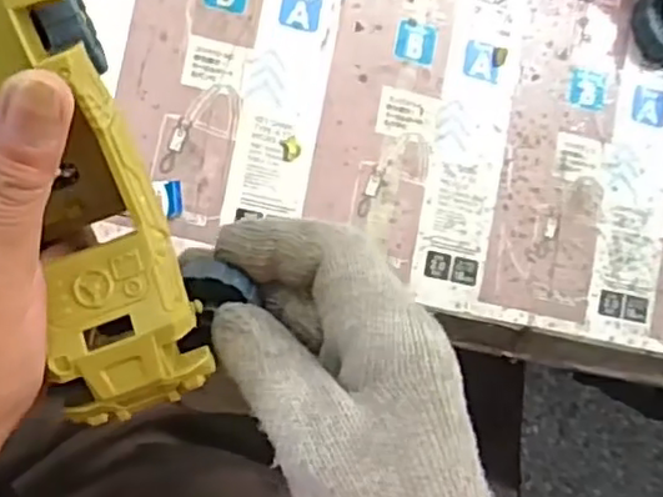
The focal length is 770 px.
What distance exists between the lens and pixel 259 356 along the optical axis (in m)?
0.278

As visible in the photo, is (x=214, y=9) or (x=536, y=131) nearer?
(x=214, y=9)

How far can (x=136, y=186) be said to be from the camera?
0.259 metres

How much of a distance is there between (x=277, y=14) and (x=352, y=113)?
0.193ft

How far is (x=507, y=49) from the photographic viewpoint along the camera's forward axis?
399mm

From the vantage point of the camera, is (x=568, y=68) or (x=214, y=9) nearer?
(x=214, y=9)

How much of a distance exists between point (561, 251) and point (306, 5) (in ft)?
0.579

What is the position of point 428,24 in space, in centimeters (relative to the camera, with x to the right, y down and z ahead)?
(4.7, -11.1, 39.0)

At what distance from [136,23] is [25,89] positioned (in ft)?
0.520

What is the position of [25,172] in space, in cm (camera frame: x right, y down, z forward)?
(-8.8, -2.2, 21.5)

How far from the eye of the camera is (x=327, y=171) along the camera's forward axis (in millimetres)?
371

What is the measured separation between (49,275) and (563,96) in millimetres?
277

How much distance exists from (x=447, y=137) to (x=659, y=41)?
0.121 meters

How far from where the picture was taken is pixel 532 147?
0.399m

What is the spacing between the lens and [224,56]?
0.361 meters

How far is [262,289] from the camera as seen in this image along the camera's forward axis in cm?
30.6

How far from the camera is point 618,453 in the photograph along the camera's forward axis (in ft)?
3.750

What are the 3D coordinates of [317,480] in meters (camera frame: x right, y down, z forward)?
(-0.005, 0.078, 0.256)

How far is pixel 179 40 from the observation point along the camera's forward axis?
35.7 centimetres

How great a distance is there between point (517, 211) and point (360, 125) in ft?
0.300
